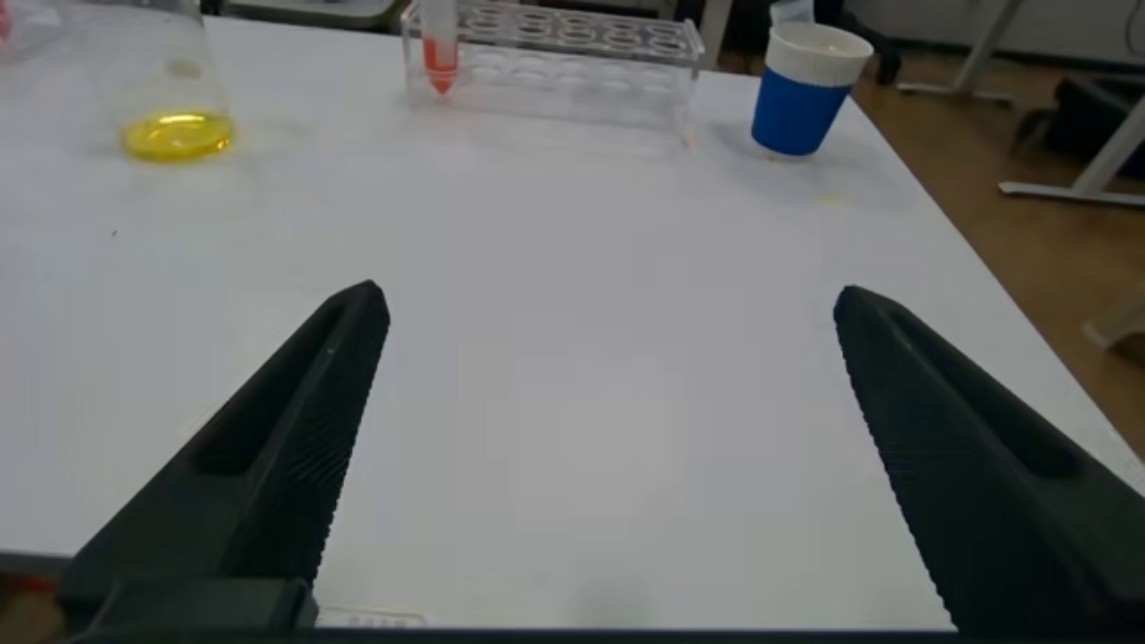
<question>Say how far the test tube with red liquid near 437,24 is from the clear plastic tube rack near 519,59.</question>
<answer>7.1cm.</answer>
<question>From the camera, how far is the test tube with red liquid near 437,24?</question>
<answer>45.4cm.</answer>
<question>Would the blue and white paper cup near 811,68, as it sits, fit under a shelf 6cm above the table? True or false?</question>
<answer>False.</answer>
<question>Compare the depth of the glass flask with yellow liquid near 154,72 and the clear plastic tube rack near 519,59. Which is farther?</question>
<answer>The clear plastic tube rack.</answer>
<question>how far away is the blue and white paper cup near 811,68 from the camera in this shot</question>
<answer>42.8cm.</answer>
